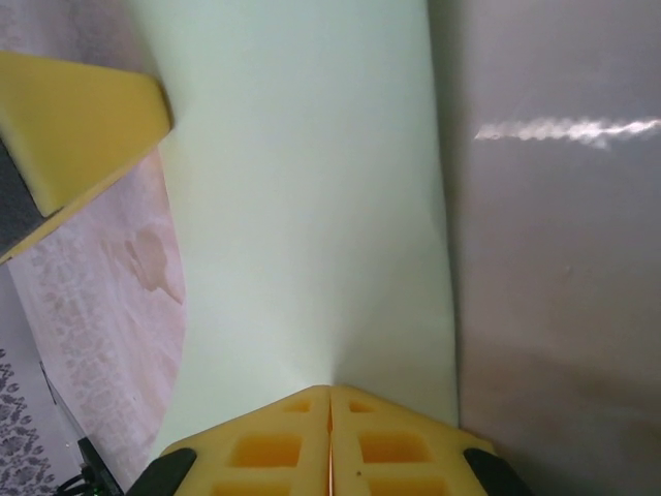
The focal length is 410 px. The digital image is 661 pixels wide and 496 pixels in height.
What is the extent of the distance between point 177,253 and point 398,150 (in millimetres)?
92

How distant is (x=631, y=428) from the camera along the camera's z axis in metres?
0.05

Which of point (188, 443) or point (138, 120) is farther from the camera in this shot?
point (138, 120)

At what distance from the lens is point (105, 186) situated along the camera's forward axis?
0.10m

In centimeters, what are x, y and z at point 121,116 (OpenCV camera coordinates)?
(-4.7, -3.0, 9.0)

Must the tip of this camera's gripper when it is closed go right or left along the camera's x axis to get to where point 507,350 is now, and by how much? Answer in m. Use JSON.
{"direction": "right", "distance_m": 0.025}

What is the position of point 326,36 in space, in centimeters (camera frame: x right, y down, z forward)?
(-0.1, -3.4, 6.4)

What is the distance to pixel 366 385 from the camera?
0.269ft

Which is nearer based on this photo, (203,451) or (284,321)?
(203,451)

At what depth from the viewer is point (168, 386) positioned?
17.8 cm

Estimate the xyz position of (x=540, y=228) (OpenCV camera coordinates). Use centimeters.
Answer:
(2.6, -0.3, 5.0)

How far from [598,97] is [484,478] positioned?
1.97 inches

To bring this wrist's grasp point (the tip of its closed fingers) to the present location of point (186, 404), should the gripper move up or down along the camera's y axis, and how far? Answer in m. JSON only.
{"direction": "down", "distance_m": 0.027}

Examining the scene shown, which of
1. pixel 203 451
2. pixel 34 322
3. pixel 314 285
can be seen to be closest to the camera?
pixel 203 451

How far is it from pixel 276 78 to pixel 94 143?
41mm

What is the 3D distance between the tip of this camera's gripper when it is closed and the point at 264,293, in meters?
0.03

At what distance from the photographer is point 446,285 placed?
0.06 metres

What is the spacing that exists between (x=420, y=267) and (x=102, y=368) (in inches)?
11.02

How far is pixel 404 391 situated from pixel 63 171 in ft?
0.25

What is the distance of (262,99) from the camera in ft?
0.26

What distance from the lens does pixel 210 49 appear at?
0.09 metres

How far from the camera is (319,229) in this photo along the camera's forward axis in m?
0.08

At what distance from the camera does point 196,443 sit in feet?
0.22

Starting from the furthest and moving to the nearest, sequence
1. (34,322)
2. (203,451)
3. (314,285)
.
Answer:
(34,322) → (314,285) → (203,451)

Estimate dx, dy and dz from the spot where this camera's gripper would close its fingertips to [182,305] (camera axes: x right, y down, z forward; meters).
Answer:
(-0.051, -0.017, 0.045)

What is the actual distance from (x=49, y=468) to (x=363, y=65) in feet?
1.64

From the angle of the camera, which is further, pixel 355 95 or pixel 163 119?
pixel 163 119
